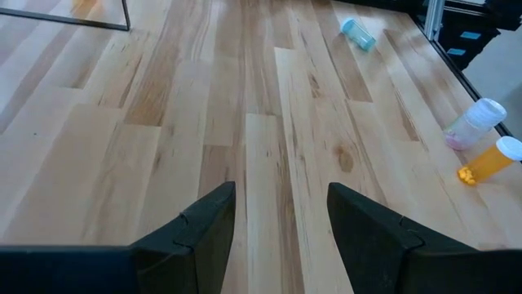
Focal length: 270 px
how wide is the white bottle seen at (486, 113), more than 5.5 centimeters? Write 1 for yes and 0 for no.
0

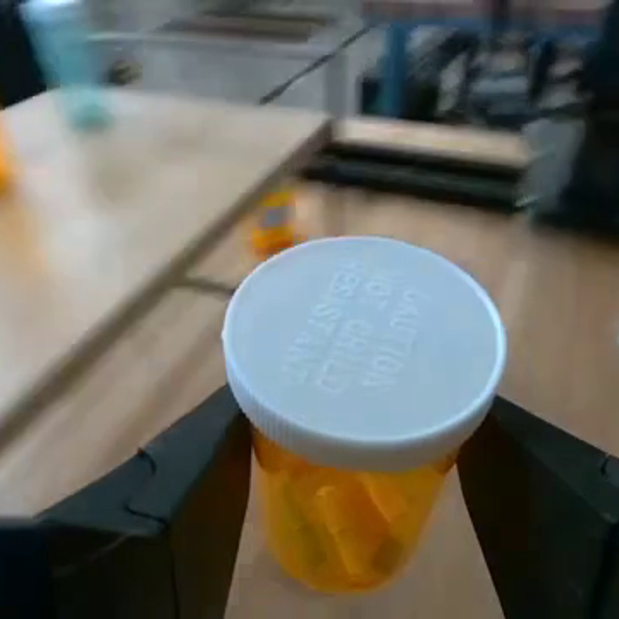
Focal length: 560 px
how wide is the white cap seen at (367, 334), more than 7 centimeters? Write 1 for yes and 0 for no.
0

